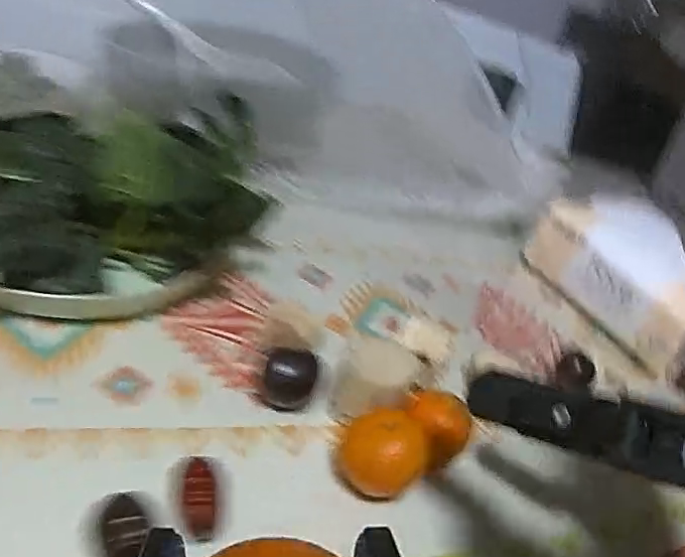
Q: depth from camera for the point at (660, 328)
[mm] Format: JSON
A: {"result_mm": 385}
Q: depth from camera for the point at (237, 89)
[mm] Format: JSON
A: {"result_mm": 387}
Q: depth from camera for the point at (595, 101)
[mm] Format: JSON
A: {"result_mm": 1515}
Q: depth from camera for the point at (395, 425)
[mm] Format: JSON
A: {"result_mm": 237}
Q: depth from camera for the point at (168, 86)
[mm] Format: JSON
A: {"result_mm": 379}
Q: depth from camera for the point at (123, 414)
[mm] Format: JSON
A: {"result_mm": 239}
